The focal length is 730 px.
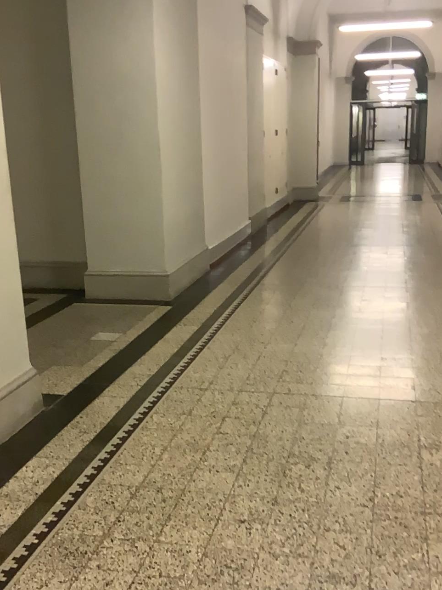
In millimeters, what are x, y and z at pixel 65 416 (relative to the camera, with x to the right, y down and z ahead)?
(-837, 656, 3924)

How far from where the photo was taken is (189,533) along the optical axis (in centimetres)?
278

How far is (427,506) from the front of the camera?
292 centimetres

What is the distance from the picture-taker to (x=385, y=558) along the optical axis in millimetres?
2577

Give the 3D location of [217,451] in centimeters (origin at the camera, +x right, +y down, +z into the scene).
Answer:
(-2, 75, 347)

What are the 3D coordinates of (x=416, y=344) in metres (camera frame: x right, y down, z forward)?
(1.33, 0.34, 4.97)

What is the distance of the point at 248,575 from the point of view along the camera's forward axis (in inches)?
98.6

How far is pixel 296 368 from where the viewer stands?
452cm

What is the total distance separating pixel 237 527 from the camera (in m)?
2.82

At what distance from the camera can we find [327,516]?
2.87 m

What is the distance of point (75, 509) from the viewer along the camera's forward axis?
2.97m

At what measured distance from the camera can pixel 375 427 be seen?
3698 millimetres
